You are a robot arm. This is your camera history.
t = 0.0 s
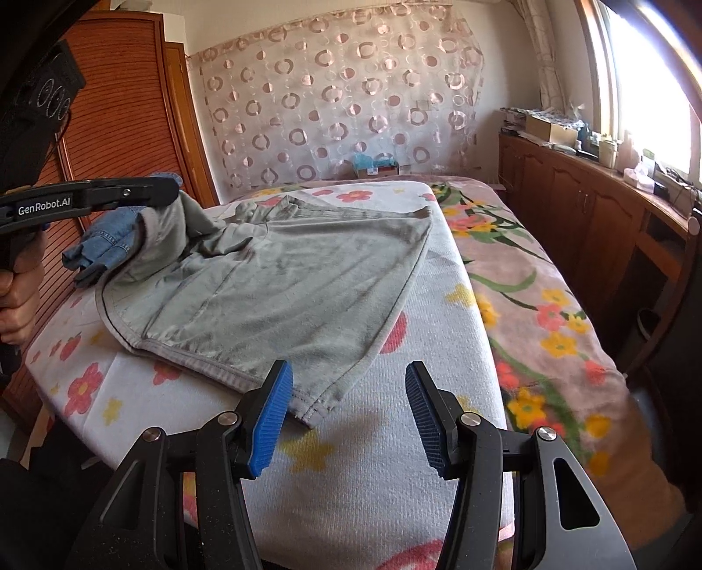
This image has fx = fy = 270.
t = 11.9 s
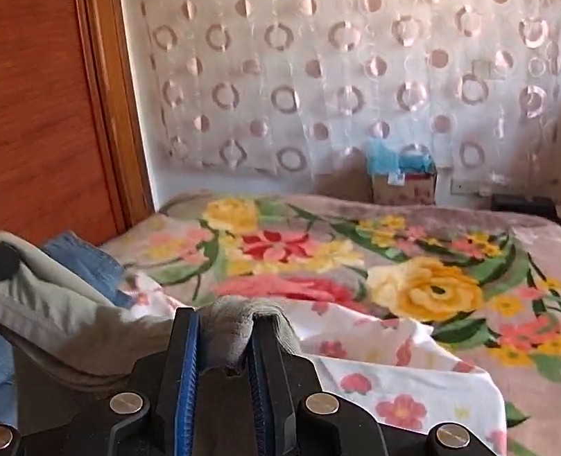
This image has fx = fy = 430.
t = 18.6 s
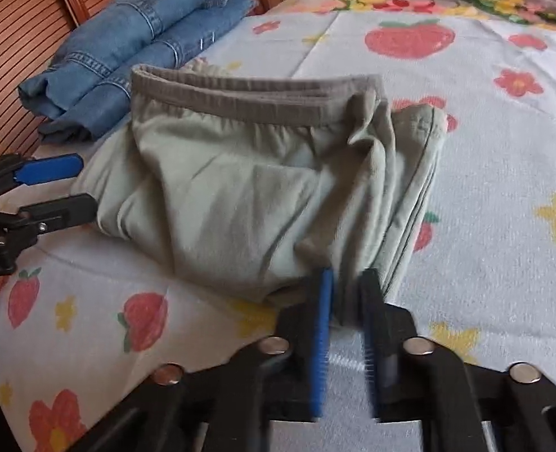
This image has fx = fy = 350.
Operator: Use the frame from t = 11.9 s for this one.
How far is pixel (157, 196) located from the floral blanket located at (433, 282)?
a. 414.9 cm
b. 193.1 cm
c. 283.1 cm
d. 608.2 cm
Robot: b.
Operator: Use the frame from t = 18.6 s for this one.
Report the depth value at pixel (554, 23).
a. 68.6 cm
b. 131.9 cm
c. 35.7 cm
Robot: a.
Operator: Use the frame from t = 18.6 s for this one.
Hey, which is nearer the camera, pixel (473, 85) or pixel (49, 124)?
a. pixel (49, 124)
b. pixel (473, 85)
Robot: b.
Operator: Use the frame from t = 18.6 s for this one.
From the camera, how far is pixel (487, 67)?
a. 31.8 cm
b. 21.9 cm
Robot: b.
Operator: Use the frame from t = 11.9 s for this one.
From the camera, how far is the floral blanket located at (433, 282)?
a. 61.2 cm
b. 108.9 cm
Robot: b.
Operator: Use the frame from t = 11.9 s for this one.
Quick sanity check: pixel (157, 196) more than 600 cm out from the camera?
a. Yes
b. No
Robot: b.
